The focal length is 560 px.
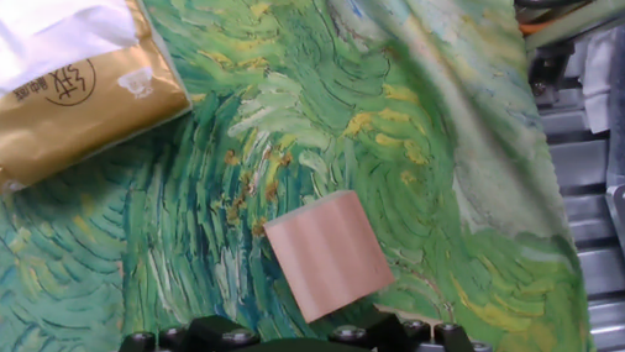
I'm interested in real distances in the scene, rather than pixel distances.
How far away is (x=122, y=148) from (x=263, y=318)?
149 millimetres

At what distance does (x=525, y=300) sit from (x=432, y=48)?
189 mm

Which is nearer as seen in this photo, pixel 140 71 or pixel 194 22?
pixel 140 71

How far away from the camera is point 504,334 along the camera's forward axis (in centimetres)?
40.2

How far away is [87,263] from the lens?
0.369m

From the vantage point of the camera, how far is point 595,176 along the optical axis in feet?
1.352

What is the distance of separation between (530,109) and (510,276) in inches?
4.69

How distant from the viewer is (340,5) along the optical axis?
15.30 inches

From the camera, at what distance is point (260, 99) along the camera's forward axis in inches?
15.15

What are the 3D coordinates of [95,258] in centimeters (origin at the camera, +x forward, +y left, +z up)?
(37.0, 14.4, -5.5)

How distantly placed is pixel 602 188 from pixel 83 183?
1.200 feet

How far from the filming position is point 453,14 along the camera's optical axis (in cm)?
39.7

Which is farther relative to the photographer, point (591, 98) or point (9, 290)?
point (591, 98)

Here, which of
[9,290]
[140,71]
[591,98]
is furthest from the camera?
[591,98]

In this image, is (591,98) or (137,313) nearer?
(137,313)

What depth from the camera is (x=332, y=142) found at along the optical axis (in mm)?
389

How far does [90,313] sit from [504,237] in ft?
0.938

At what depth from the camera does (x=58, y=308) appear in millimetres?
368

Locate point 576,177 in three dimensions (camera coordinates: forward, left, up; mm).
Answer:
(411, -192, -1)

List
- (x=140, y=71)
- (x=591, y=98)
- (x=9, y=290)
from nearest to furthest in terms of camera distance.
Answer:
(x=140, y=71) < (x=9, y=290) < (x=591, y=98)

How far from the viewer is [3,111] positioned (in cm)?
31.0

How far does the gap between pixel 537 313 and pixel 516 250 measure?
0.049m

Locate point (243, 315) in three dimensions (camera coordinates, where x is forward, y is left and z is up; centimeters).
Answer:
(38.2, 4.7, -9.5)
